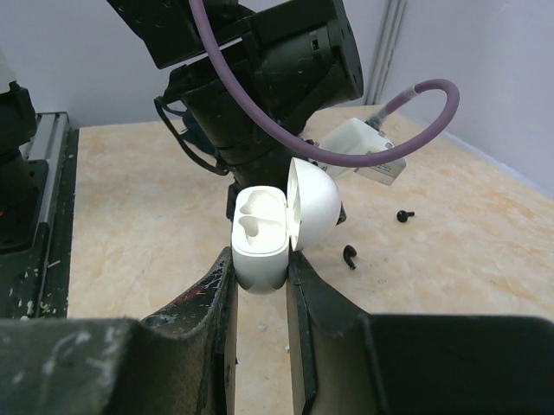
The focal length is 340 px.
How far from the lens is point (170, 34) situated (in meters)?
0.21

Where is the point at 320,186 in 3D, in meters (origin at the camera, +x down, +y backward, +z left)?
(-0.008, -0.118, -0.015)

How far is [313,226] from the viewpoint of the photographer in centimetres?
11.5

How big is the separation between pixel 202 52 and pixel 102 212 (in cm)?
30.2

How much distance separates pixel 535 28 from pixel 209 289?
0.71 meters

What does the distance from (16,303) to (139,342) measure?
362 mm

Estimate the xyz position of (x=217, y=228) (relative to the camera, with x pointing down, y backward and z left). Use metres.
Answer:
(0.023, -0.424, 0.074)

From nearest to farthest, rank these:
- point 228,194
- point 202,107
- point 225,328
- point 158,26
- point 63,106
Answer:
point 225,328, point 158,26, point 202,107, point 228,194, point 63,106

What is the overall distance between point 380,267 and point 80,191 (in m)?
0.41

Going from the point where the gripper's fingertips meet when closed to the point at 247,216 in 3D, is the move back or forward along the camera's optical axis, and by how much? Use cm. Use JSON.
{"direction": "back", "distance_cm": 2.2}

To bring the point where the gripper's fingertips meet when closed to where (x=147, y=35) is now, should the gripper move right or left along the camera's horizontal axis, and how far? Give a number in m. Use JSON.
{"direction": "left", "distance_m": 0.077}

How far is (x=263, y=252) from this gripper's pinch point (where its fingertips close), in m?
0.04

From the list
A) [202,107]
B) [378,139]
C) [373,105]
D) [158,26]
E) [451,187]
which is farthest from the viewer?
[373,105]

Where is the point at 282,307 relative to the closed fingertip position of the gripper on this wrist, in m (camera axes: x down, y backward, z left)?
(0.076, -0.187, -0.009)

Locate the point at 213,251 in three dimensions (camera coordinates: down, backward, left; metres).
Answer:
(0.047, -0.392, 0.073)

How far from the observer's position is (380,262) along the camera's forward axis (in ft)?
1.31

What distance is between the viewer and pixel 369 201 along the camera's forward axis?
0.50m

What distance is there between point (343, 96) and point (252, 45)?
2.59 inches

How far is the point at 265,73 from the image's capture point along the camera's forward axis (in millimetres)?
216

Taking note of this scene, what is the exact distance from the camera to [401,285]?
372mm

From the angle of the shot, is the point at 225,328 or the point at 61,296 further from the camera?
the point at 61,296

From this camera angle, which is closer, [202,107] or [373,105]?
[202,107]

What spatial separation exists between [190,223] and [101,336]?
0.41 m

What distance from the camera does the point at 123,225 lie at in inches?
16.40

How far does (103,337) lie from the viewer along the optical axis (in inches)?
1.29

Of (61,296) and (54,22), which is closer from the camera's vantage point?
(61,296)

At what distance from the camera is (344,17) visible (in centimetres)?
21.5
